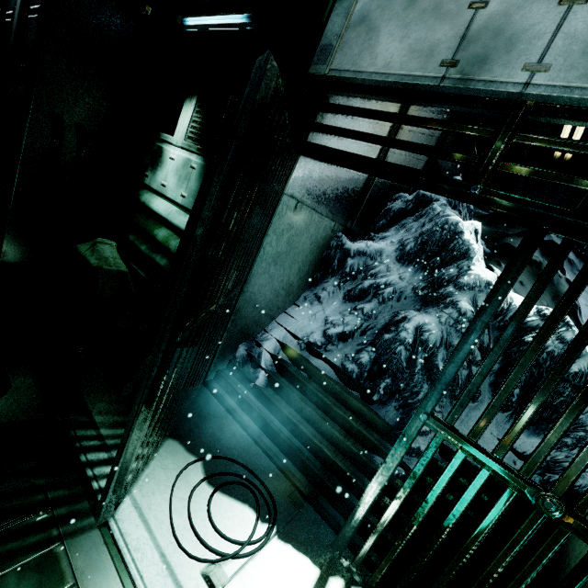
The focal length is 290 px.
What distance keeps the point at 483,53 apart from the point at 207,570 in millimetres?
3959

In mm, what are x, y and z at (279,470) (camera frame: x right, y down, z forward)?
(-148, 1840, 3059)

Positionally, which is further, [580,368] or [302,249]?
[302,249]

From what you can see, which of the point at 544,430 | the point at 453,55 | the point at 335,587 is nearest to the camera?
the point at 453,55

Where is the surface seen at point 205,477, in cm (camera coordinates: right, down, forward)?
(-79, 163, 262)

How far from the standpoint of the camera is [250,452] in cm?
312

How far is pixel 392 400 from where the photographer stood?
3.34 m

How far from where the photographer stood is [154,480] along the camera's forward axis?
7.98ft

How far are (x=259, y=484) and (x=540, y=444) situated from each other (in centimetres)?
228

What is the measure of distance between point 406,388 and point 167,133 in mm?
4759

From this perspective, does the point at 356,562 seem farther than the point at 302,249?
No

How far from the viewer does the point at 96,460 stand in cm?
238

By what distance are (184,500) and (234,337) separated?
6.07ft

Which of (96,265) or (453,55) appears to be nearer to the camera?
(453,55)

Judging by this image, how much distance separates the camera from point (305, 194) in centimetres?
356

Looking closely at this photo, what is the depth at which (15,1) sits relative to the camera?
509 centimetres

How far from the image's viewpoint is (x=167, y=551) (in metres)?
2.02

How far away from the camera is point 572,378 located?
271cm

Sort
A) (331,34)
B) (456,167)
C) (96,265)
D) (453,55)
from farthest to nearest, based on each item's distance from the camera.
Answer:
(456,167) > (96,265) > (331,34) > (453,55)

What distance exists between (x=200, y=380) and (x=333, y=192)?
292 cm

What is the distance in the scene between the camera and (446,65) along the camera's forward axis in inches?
81.9

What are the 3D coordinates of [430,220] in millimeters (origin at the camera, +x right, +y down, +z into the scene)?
(1874, -1016, 4039)

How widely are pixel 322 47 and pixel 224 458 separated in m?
4.00
